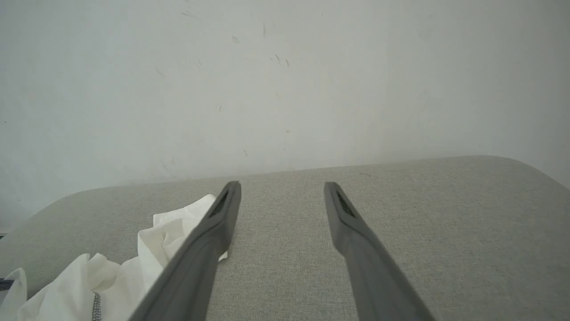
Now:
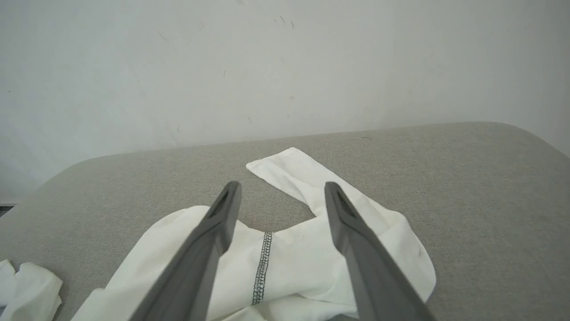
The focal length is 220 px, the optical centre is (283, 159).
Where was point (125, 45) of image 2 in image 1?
[124, 81]
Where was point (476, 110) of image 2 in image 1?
[473, 142]
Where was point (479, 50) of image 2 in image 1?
[472, 84]
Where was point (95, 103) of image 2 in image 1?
[91, 135]
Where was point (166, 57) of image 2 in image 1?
[163, 92]
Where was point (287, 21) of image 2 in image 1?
[282, 59]
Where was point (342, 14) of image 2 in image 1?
[335, 53]
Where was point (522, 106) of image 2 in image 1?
[520, 137]
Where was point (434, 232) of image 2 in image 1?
[441, 285]
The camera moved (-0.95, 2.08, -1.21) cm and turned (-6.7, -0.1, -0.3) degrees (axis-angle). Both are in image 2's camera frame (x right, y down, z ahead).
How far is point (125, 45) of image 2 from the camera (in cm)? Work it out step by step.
In image 1: (124, 81)
Lens distortion: small
With the camera's turn undone = (124, 81) rotated by (6.7, 0.1, 0.3) degrees = (117, 50)
Parallax in x = 117 − 125 = -8 px, too small to triangulate
Depth by eye ≈ 52.2 cm
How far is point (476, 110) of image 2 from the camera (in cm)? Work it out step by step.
In image 1: (473, 142)
Lens distortion: small
With the camera's turn undone = (473, 142) rotated by (6.7, 0.1, 0.3) degrees = (477, 117)
Parallax in y = 117 − 110 = 7 px, too small to triangulate
Depth by eye ≈ 50.7 cm
